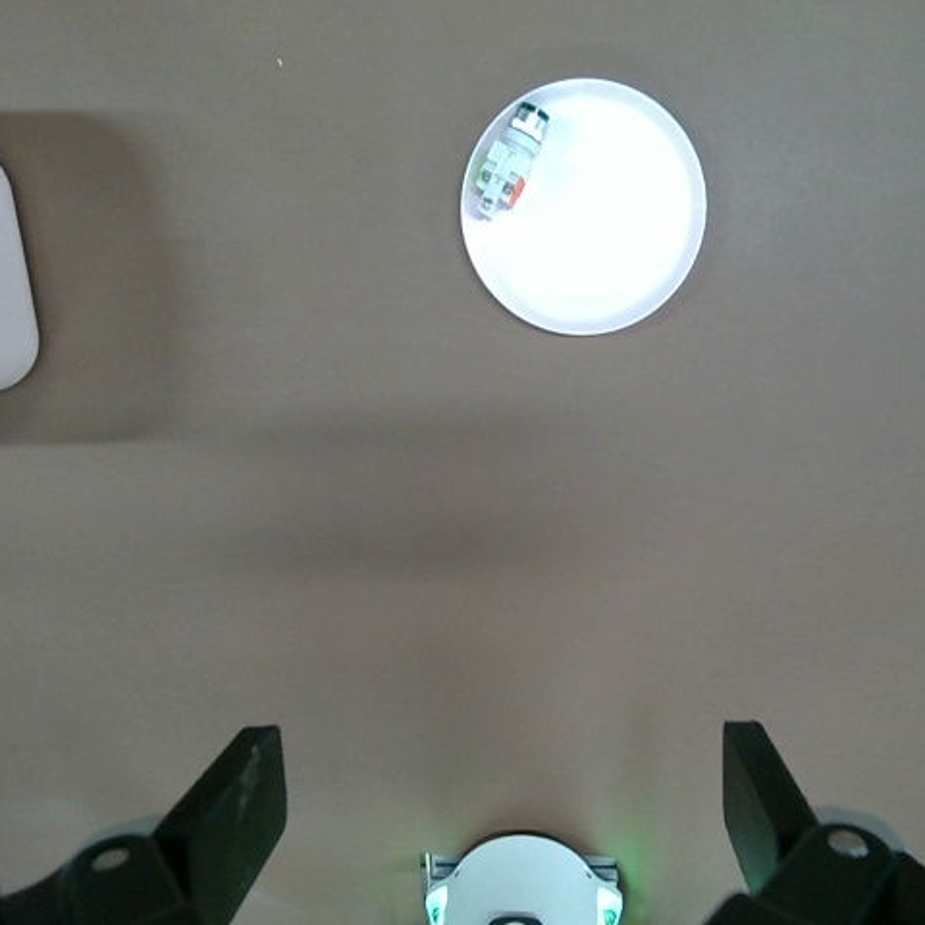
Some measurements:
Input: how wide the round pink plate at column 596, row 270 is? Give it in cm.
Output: 18.5 cm
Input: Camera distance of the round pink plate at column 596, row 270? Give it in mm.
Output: 579 mm
